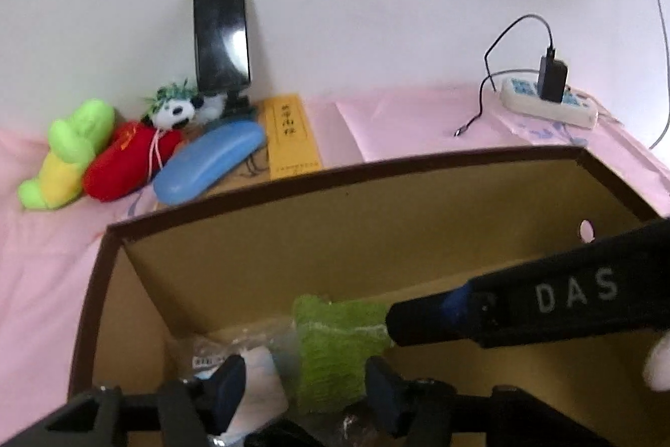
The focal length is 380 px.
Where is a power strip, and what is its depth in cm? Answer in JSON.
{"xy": [519, 94], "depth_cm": 46.5}
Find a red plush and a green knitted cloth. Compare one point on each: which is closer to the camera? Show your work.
Red plush: pixel (116, 172), depth ~ 39.3 cm
Green knitted cloth: pixel (337, 336), depth ~ 19.7 cm
Depths: 19.7 < 39.3
Answer: green knitted cloth
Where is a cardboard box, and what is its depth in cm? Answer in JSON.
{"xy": [399, 229], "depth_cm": 22.8}
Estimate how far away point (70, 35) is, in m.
0.385
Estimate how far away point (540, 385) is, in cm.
20.7
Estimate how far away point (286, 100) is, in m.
0.516
